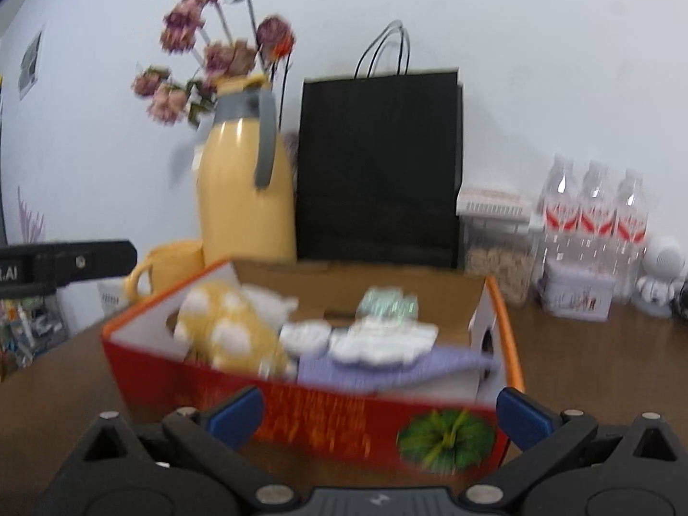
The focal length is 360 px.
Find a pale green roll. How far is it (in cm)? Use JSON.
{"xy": [388, 307], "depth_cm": 35.6}
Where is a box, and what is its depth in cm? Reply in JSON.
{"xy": [304, 420], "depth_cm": 21.3}
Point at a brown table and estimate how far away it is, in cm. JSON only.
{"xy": [621, 367], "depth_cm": 33.5}
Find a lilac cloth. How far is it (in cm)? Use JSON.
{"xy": [381, 373], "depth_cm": 23.8}
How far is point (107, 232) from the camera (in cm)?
91.2
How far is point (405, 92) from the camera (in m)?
0.440
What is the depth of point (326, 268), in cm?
41.7
